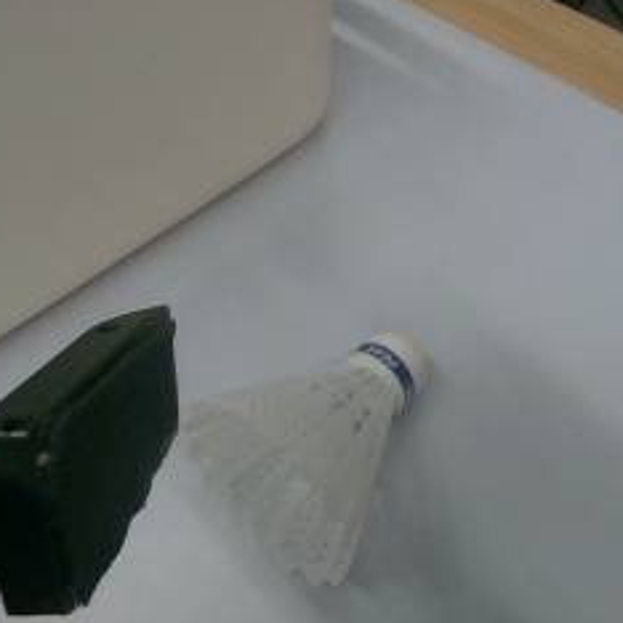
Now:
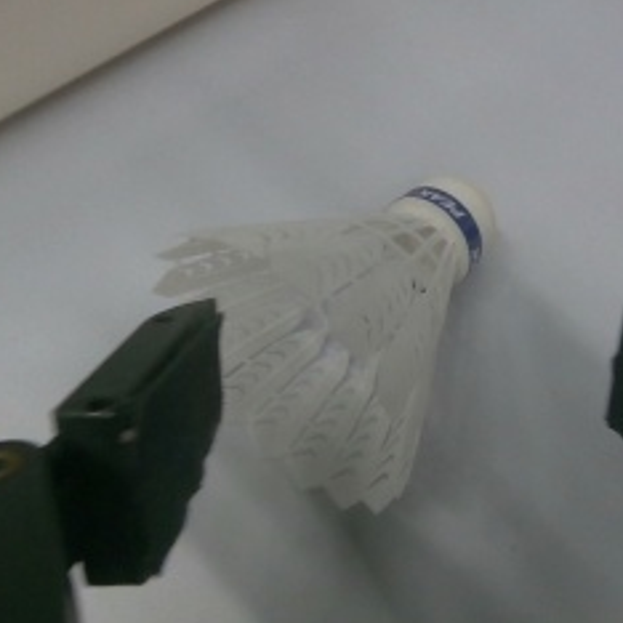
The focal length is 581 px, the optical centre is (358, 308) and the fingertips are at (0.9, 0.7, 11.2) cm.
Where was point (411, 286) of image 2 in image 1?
[356, 423]
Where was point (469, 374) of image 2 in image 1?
[414, 478]
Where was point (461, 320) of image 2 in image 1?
[406, 437]
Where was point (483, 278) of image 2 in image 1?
[423, 403]
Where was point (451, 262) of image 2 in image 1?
[389, 400]
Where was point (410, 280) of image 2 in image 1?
[359, 415]
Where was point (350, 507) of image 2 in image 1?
[318, 583]
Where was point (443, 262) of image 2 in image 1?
[382, 400]
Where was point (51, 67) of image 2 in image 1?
[101, 256]
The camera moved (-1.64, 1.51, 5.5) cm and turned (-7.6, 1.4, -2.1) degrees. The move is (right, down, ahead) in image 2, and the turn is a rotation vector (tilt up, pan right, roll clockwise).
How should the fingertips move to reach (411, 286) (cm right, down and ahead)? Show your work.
Same point in image 1: (356, 423)
Lens distortion: small
Corrected for the turn = (356, 423) rotated by (7.6, -1.4, 2.1) degrees = (339, 344)
Shift in x = 339 - 411 = -72 px
Pixels from centre = 339 - 358 = -19 px
Depth = (focal length × move right - pixels from centre × move ahead) / shift = (581 × (-1.64) - (-19) × 5.5) / (-72) = (-952.84 - (-104.5)) / (-72) = -848.34 / (-72) = 11.8 cm
Right of the camera = (x - centre x) × depth / focal length = (411 - 358) × 11.8 / 581 = 1.1 cm
Down from the camera = (y - centre y) × depth / focal length = (286 - 308) × 11.8 / 581 = -0.4 cm
From the fingertips = (right, down, depth) - fingertips = (1.1, -0.4, 11.8) - (0.9, 0.7, 11.2) = (0.2, -1.1, 0.6) cm
Between the fingers? maybe
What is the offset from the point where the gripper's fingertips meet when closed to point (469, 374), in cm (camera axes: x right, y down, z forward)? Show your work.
Same point in image 1: (414, 478)
Lens distortion: small
Corrected for the turn = (414, 478) rotated by (7.6, -1.4, 2.1) degrees = (394, 398)
Shift in x = 394 - 469 = -75 px
Pixels from centre = 394 - 358 = 36 px
Depth = (focal length × move right - pixels from centre × move ahead) / shift = (581 × (-1.64) - 36 × 5.5) / (-75) = (-952.84 - 198) / (-75) = -1150.84 / (-75) = 15.3 cm
Right of the camera = (x - centre x) × depth / focal length = (469 - 358) × 15.3 / 581 = 2.9 cm
Down from the camera = (y - centre y) × depth / focal length = (374 - 308) × 15.3 / 581 = 1.7 cm
From the fingertips = (right, down, depth) - fingertips = (2.9, 1.7, 15.3) - (0.9, 0.7, 11.2) = (2.0, 1.0, 4.1) cm
Between the fingers? no
